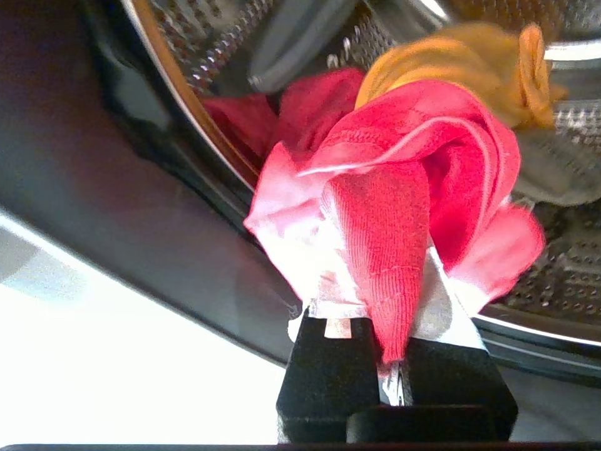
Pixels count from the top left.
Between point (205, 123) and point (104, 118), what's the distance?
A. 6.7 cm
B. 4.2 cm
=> A.
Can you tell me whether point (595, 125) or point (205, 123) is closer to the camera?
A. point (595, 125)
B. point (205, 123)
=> B.
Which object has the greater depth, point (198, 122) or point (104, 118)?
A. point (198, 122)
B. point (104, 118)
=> A.
